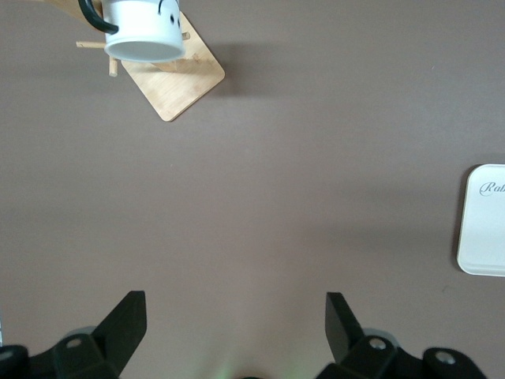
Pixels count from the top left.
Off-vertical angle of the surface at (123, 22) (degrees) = 83
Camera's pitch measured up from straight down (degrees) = 11
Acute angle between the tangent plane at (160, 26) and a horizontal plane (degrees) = 47
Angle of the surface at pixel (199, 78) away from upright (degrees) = 89
